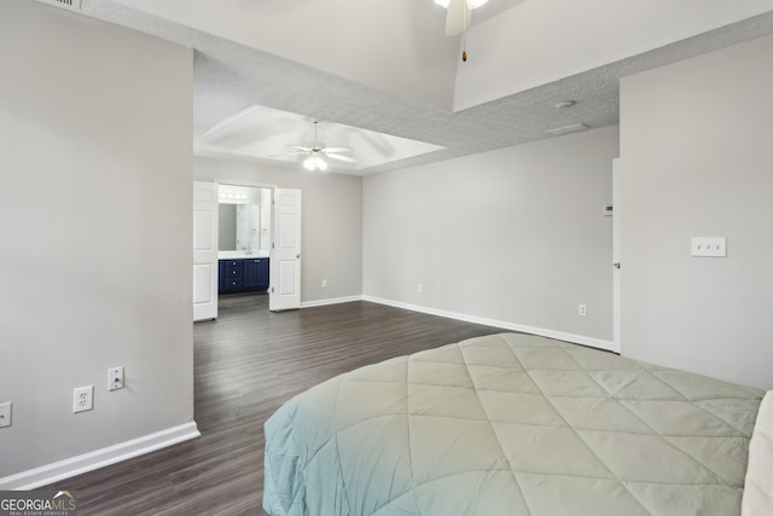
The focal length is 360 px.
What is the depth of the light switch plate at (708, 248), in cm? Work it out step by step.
Edges: (690, 247), (726, 247)
Real size ≈ 24.0 cm
Apparent size = 726 − 690 = 36 px
Depth = focal length × real size / apparent size = 360 × 24.0 / 36 = 240.0 cm
